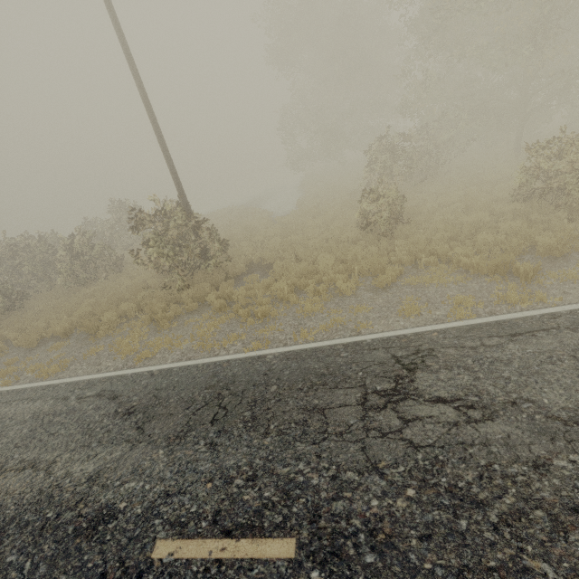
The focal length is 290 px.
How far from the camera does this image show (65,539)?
388 cm

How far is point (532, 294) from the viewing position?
248 inches

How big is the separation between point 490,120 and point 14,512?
85.6 ft

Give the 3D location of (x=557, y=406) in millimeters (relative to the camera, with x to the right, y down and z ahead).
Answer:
(3542, 1547, 3822)

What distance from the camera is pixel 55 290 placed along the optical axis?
1609cm

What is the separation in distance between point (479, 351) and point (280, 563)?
4.31 metres

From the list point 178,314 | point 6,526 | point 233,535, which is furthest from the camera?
point 178,314

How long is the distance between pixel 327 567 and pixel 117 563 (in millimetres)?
2557

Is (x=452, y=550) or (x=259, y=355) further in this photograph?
(x=259, y=355)

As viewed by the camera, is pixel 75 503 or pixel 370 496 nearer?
pixel 370 496

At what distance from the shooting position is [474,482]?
330cm

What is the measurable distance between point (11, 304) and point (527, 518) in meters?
19.8

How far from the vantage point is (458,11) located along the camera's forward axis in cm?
1169

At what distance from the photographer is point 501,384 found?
4.34m

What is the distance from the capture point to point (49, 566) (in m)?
3.63

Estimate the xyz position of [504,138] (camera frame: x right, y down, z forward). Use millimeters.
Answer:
(14681, -10292, 19781)

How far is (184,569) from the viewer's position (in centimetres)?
326

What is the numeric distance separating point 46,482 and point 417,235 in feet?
37.0

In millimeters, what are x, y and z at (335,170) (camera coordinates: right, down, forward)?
(4932, -12842, 31250)

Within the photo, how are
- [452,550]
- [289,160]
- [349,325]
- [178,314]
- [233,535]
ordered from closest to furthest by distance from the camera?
[452,550]
[233,535]
[349,325]
[178,314]
[289,160]

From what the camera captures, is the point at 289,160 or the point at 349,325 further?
the point at 289,160

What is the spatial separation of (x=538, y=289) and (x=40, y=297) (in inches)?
807

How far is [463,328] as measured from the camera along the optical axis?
18.6 feet
